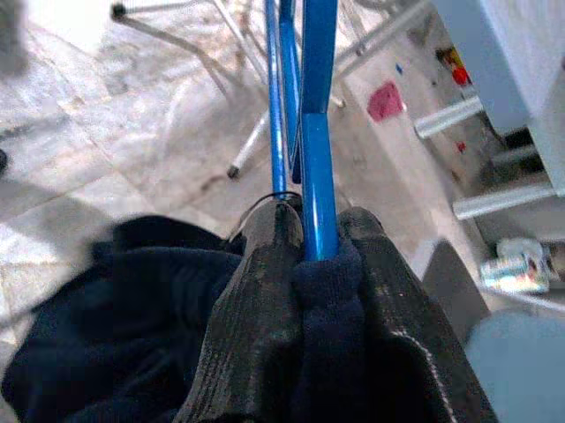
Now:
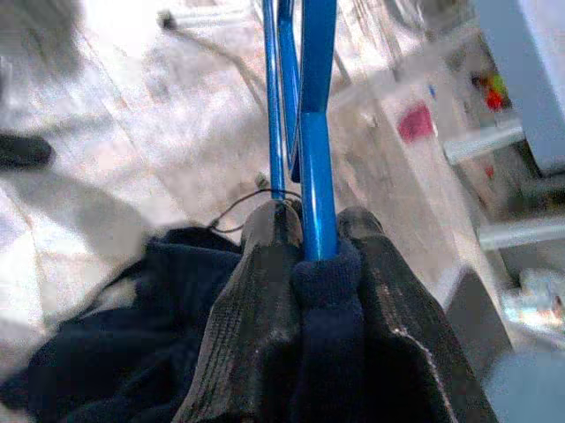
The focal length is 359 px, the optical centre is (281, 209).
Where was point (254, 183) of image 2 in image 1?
[226, 175]
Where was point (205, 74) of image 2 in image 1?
[165, 65]
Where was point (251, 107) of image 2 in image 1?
[216, 96]
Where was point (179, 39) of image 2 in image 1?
[133, 28]
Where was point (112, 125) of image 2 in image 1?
[70, 125]
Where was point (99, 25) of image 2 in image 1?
[45, 19]
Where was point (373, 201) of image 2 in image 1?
[349, 183]
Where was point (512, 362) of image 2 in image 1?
[490, 328]
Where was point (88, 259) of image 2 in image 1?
[58, 265]
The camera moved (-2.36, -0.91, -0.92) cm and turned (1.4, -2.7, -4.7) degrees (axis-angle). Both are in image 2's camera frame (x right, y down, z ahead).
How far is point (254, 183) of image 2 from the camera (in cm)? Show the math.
In image 1: (226, 175)
Lens distortion: small
With the camera's turn undone = (226, 175) rotated by (-1.4, 2.7, 4.7) degrees = (246, 180)
Disparity in x = 246 - 254 = -8 px, too small to triangulate
Depth by eye ≈ 100.2 cm
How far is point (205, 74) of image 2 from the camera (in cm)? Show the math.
In image 1: (165, 65)
Lens distortion: small
With the camera's turn undone = (165, 65) rotated by (-1.4, 2.7, 4.7) degrees = (196, 69)
Disparity in x = 196 - 205 = -9 px, too small to triangulate
Depth by eye ≈ 98.4 cm
